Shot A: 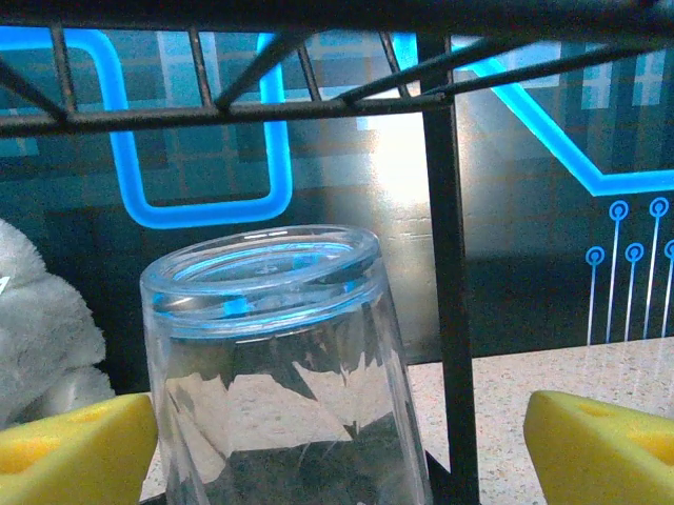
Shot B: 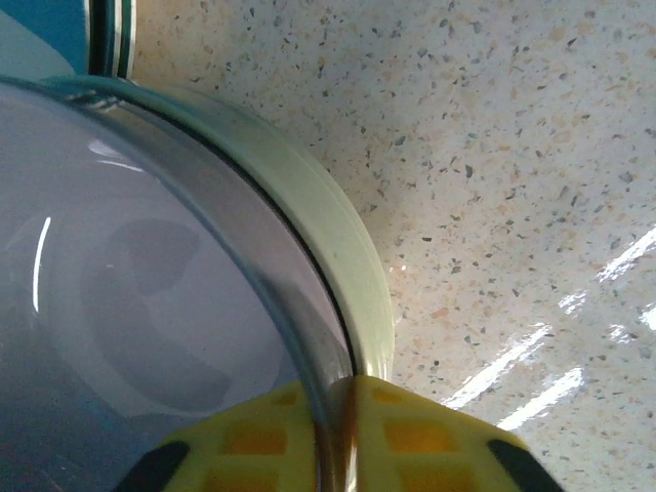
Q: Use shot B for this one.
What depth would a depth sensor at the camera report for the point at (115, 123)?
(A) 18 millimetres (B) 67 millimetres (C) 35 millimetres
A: (B)
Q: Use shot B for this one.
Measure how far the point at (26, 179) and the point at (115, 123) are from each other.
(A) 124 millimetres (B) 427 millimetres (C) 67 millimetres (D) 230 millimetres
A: (C)
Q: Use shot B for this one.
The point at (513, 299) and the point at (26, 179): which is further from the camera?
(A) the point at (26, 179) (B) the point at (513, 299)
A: (B)
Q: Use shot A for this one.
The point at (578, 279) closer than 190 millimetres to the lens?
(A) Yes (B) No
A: (B)
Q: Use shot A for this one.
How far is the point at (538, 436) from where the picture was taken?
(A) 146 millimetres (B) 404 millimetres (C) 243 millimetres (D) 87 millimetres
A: (D)
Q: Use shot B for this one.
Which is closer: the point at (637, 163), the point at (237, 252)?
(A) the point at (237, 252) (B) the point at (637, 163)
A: (A)
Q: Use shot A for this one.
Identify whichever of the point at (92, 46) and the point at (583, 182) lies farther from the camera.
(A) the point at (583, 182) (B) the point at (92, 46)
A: (A)
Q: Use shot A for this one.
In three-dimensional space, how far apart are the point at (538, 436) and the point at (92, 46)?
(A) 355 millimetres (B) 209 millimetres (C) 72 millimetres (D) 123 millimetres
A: (A)
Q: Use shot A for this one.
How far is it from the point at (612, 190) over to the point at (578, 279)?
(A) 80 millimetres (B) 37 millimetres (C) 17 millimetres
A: (A)
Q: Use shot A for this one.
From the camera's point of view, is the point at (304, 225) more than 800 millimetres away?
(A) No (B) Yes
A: (A)
